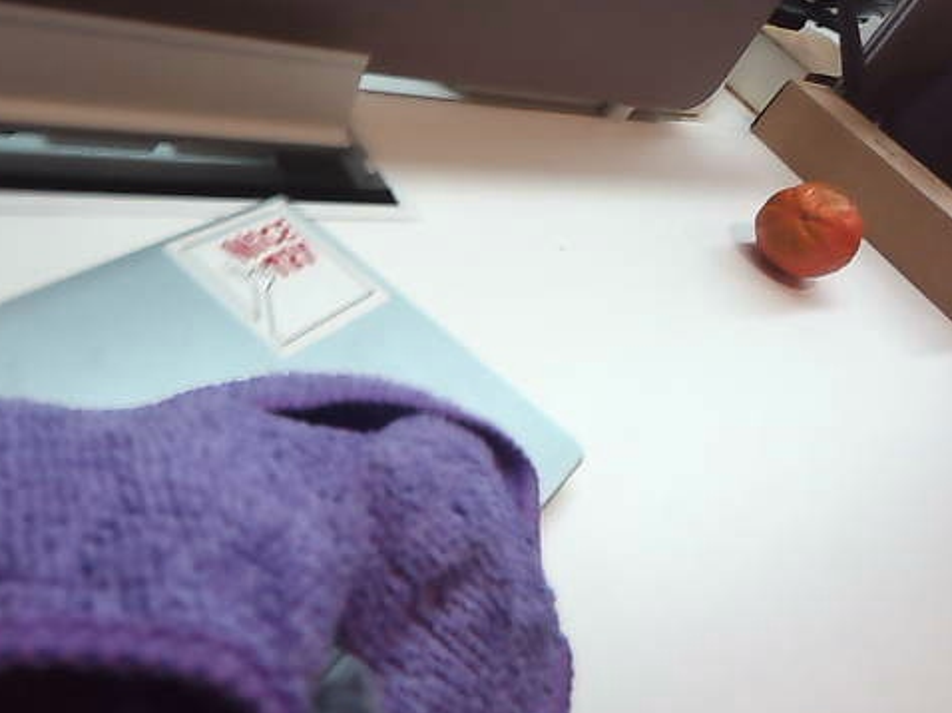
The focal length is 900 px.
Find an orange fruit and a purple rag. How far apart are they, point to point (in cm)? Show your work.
Orange fruit: at (809, 228), depth ≈ 70.7 cm
Purple rag: at (176, 584), depth ≈ 9.0 cm
Offset across the image ≈ 36.9 cm
Depth offset = 70.7 - 9.0 = 61.7 cm
Straight-line distance = sqrt(offset across the image^2 + depth offset^2) = sqrt(36.9^2 + 61.7^2) = 71.9 cm
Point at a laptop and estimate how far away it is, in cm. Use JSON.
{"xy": [96, 353], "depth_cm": 39.1}
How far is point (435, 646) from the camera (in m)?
0.114
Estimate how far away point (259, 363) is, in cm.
42.3
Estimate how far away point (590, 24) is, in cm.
73.3
